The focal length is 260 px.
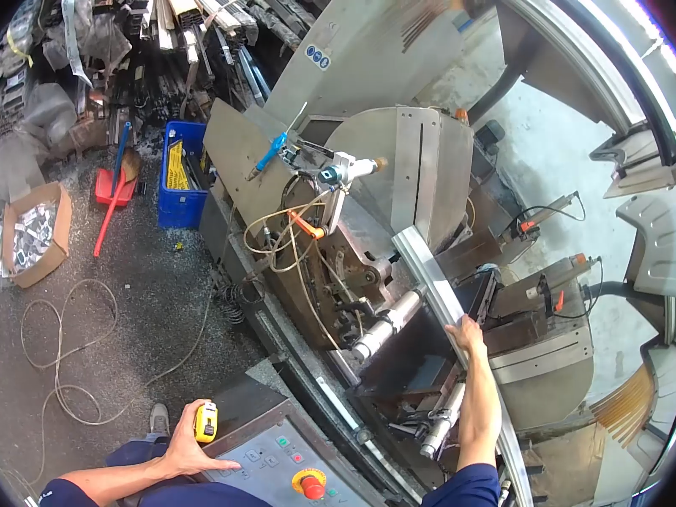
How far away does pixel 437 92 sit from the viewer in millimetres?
1957

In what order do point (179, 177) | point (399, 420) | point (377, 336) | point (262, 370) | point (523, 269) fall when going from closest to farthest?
point (377, 336) < point (399, 420) < point (262, 370) < point (179, 177) < point (523, 269)

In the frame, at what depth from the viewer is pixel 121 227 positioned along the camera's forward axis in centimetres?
118.0

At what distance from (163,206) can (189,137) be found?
680 millimetres

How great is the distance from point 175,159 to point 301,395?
1672mm

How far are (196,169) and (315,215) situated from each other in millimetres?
1471

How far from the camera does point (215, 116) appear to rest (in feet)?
2.731

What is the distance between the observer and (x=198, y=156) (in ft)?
5.359

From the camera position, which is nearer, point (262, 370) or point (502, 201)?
point (262, 370)

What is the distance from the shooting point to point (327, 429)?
1.271 meters

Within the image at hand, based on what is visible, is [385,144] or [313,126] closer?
[385,144]

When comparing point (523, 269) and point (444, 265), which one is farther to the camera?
point (523, 269)

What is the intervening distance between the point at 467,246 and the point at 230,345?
1298 millimetres

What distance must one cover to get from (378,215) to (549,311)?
1.996 feet

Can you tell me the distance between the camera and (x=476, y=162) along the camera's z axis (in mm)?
1614

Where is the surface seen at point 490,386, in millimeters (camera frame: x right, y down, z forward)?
(295, 251, 385)

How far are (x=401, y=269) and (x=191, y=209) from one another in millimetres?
1258

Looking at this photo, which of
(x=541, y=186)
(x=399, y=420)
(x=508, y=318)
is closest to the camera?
(x=399, y=420)

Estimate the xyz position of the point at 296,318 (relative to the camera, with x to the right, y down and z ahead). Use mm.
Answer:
(-152, 243, 938)

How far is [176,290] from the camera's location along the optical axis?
4.169ft

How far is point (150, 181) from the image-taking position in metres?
1.417

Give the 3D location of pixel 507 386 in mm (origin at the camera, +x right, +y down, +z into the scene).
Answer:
(593, 454, 666)

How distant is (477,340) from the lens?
51.9cm
